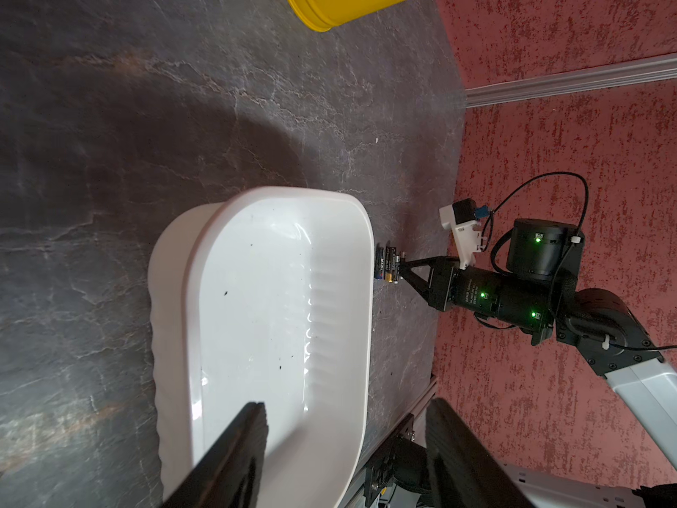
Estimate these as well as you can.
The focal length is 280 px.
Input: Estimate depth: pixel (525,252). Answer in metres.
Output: 0.32 m.
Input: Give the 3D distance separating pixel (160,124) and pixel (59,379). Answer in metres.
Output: 0.13 m.
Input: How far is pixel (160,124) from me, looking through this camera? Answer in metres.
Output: 0.16 m.
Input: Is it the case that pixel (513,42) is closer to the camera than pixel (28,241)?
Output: No.
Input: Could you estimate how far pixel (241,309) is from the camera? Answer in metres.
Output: 0.22 m.
